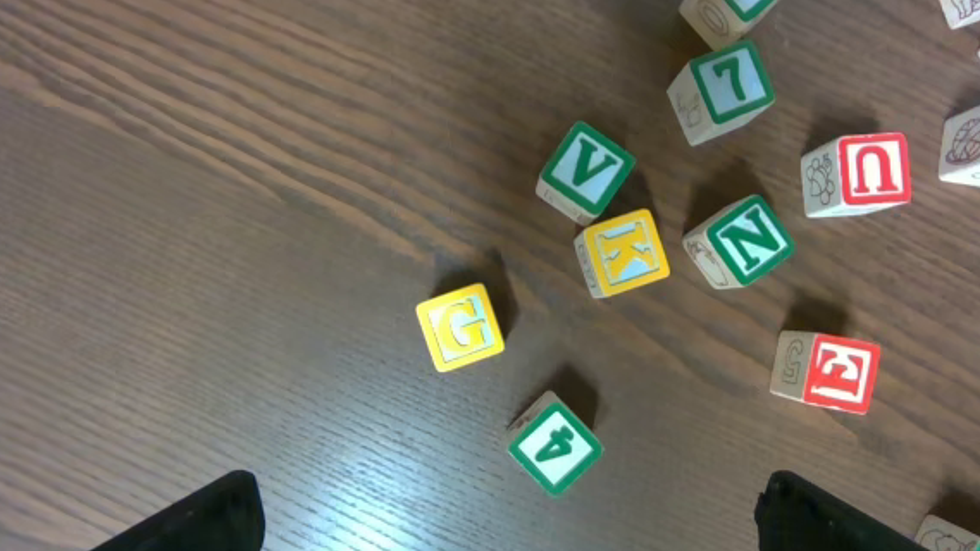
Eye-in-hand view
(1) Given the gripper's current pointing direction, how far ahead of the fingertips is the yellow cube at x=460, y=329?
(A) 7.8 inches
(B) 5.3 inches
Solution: (B)
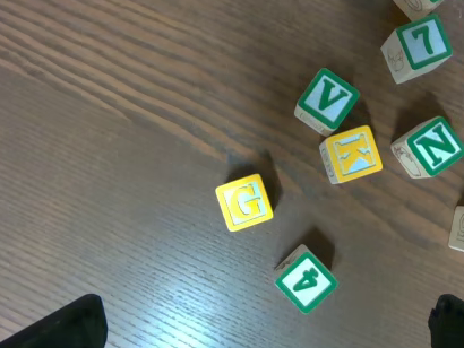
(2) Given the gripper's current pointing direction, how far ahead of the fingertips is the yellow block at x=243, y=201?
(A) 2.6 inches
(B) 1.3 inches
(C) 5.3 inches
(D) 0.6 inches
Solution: (C)
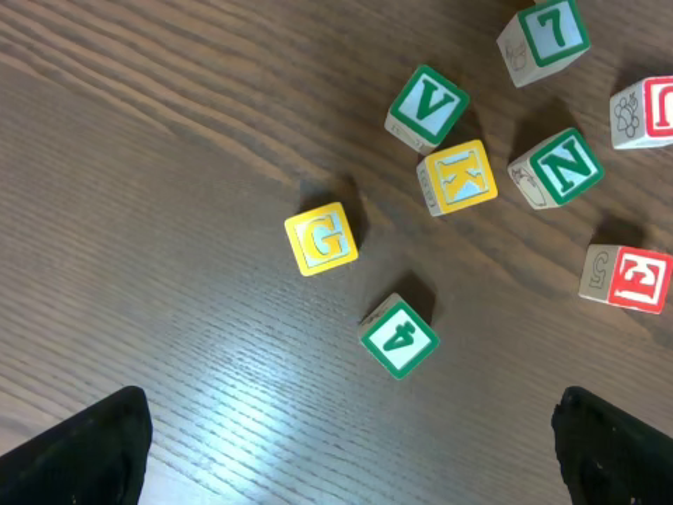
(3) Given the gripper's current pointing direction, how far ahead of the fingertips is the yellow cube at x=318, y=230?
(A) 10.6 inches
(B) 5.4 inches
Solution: (B)
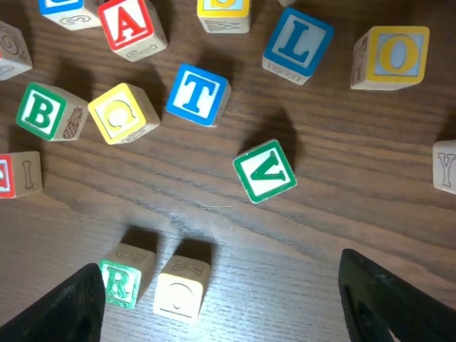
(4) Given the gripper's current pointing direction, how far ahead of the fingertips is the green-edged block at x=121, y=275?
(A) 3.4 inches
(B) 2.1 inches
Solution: (A)
